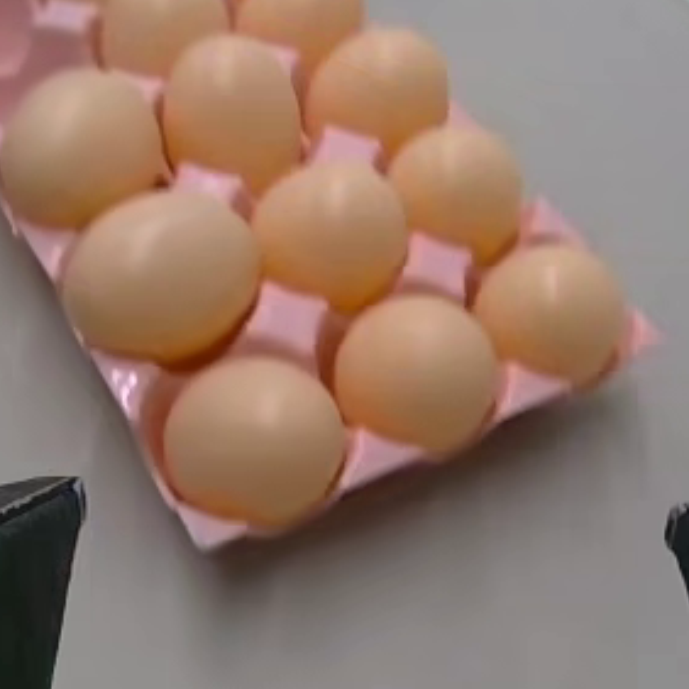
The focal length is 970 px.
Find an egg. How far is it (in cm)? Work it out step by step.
Position in the image: (160, 279)
Endpoints: (74, 321), (249, 234)
Span in pixels = √((249 − 74)² + (321 − 234)²) = 195 px
Real span ≈ 4.7 cm
Distance = focal length × real span / span in pixels = 970 × 4.7 / 195 = 23.4 cm
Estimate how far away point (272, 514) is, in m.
0.21
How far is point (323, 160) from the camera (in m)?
0.28
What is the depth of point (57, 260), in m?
0.24
